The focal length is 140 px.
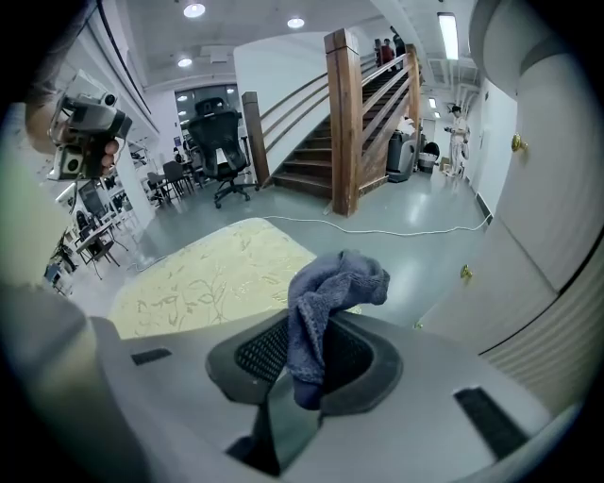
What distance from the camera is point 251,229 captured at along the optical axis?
0.233m

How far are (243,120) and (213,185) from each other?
1.995 m

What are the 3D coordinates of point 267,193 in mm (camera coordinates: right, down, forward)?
(-464, -600, 1744)

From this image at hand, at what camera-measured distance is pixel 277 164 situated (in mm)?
1957

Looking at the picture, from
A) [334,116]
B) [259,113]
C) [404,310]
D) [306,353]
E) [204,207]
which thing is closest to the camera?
[306,353]

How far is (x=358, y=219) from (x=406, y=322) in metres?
0.779

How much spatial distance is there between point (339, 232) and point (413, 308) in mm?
611

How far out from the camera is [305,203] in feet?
4.531

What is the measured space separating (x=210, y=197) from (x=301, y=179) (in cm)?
157.4

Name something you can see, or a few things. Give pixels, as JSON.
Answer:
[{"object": "cloth", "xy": [331, 288]}]

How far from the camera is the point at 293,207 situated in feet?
4.371

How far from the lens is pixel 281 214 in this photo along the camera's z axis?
4.069ft

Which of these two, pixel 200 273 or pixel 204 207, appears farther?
pixel 204 207

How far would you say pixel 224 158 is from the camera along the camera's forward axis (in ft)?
4.206

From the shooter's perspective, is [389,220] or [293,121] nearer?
[389,220]

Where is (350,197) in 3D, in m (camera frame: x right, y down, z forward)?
(0.338, -0.317, 0.997)

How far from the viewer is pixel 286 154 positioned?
1971mm

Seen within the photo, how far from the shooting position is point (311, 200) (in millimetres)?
1422
